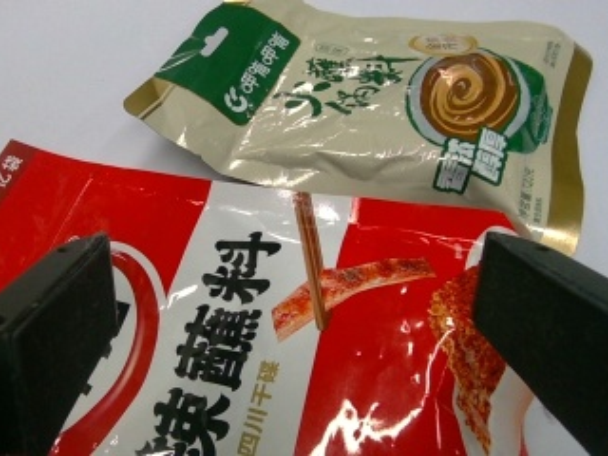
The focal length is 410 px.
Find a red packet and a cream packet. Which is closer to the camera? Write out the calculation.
Red packet: pixel (246, 350), depth ≈ 12.9 cm
Cream packet: pixel (377, 114), depth ≈ 16.6 cm
Compare the depths: 12.9 < 16.6
Closer to the camera: red packet
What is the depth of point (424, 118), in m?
0.158
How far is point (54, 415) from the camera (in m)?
0.069
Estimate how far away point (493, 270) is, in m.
0.087
